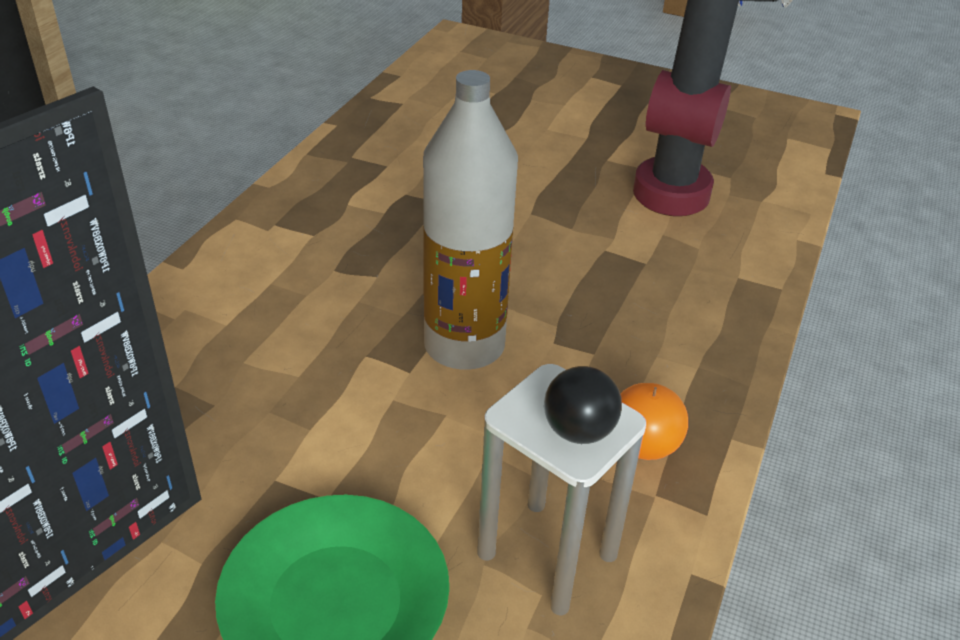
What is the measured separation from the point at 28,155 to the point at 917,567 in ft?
5.068

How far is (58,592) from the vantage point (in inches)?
25.70

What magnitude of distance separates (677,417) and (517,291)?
291mm

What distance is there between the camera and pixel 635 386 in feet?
3.002

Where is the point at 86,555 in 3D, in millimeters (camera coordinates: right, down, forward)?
(-268, 161, 658)

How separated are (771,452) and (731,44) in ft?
5.781

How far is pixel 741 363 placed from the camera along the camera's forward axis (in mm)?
1036

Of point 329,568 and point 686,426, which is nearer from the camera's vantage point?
point 329,568

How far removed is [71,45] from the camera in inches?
115.74

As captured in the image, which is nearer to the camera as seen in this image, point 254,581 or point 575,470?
point 575,470

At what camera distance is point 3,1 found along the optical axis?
2393 mm

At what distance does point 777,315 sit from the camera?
1099mm

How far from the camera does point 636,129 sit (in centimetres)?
141.0

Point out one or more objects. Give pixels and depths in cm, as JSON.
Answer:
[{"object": "ball", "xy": [582, 405], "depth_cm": 67.4}]

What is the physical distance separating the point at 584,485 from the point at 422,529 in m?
0.197

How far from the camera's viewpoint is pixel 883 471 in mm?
1757

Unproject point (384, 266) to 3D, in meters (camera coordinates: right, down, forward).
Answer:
(-0.113, -0.063, 1.143)

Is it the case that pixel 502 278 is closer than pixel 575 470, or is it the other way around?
pixel 575 470
